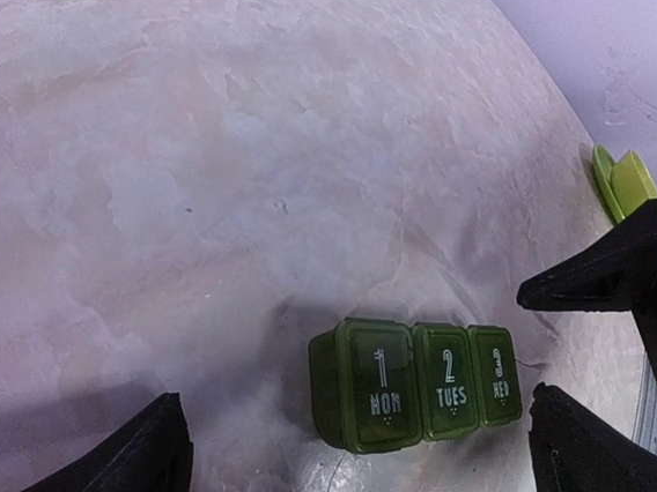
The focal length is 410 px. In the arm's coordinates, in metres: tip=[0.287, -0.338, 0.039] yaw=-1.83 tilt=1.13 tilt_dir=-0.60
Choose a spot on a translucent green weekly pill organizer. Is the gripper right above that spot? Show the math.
Translucent green weekly pill organizer: pixel (395, 385)
Where the gripper would land: (338, 419)
Gap right in the image ≈ 0.019 m
Gap up in the image ≈ 0.010 m
Image right, in the arm's axes = (cos(yaw), sin(yaw)) = (cos(-1.83), sin(-1.83)) = (-0.256, -0.967)
Image up, in the arm's axes = (-sin(yaw), cos(yaw)) = (0.967, -0.256)
Move = gap right · image right + gap up · image up = 0.019 · (-0.256, -0.967) + 0.010 · (0.967, -0.256) = (0.005, -0.021) m
Target = tip + move = (0.287, -0.338) + (0.005, -0.021) = (0.292, -0.359) m
Length of the move = √(0.005² + (-0.021)²) = 0.022 m
Lined up (within 0.02 m)? 0.022 ≥ 0.02, so no
